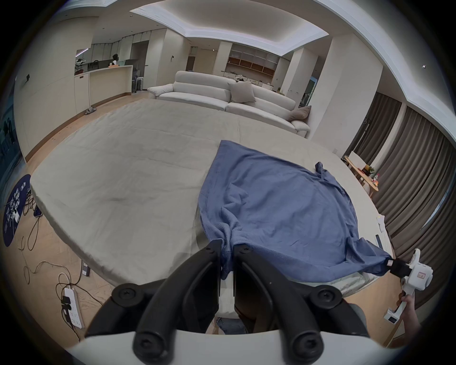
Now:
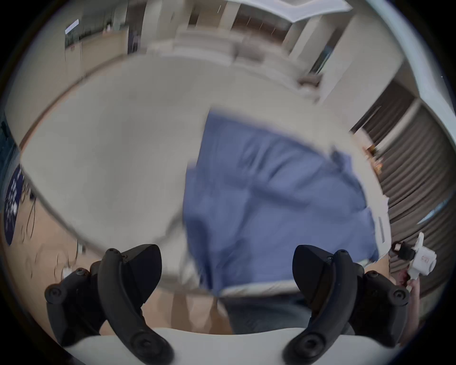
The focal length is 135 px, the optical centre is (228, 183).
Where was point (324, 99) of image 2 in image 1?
[314, 132]
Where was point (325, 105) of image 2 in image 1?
[316, 137]
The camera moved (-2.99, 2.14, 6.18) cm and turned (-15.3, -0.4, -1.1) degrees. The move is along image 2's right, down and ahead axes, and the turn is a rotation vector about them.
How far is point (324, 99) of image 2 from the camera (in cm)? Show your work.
Same point in image 1: (314, 132)
Lens distortion: too large to triangulate
Depth: about 134.2 cm
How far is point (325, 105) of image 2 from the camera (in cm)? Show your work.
Same point in image 1: (316, 137)
Lens distortion: too large to triangulate
Depth: about 140.5 cm
